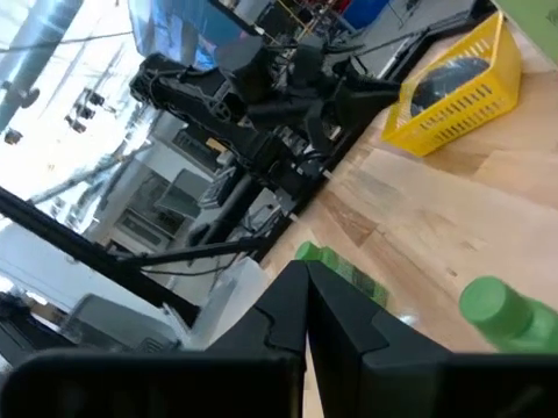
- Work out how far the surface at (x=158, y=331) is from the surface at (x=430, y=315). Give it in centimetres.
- 197.2 centimetres
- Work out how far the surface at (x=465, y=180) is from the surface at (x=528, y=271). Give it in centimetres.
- 13.8 centimetres
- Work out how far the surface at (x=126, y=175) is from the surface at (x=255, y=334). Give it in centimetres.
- 436.0 centimetres
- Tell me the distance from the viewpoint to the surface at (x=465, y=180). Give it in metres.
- 0.380 metres
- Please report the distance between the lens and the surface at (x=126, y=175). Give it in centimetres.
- 407.3 centimetres
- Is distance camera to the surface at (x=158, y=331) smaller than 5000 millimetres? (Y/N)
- Y
